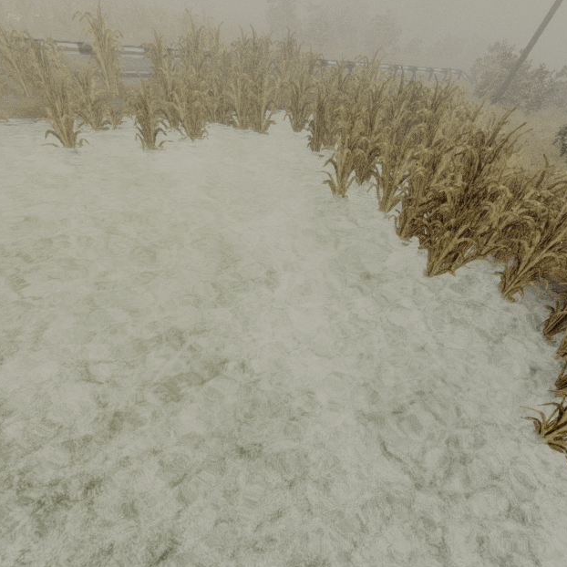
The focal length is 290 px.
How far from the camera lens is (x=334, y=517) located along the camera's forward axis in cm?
255

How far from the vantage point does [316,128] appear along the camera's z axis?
770 centimetres

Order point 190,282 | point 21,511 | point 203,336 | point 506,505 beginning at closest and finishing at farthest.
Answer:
point 21,511 < point 506,505 < point 203,336 < point 190,282

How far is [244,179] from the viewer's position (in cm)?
731

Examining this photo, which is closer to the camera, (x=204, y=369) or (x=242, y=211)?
(x=204, y=369)

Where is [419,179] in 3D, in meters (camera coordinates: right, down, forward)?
(2.24, -1.71, 4.78)

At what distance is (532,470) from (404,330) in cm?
186

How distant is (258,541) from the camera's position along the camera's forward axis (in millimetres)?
2426

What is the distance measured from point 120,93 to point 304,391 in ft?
33.4

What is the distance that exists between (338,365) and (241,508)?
1792 mm

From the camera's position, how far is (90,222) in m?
5.47

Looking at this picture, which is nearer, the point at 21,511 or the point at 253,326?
the point at 21,511

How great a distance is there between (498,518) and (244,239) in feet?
16.1

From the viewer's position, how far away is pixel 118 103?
849cm

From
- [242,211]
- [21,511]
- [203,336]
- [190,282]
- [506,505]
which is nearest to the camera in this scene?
[21,511]

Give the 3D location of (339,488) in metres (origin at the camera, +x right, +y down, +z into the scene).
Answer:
(0.53, 1.91, 2.70)

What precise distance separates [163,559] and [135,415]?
4.20 feet

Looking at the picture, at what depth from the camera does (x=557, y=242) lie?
372 centimetres

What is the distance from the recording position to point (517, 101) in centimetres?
1624

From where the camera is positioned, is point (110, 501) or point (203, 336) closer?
point (110, 501)

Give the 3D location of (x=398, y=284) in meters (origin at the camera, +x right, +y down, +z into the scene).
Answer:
(1.87, 0.02, 4.70)

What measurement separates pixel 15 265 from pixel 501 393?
272 inches

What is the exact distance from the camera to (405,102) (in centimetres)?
701
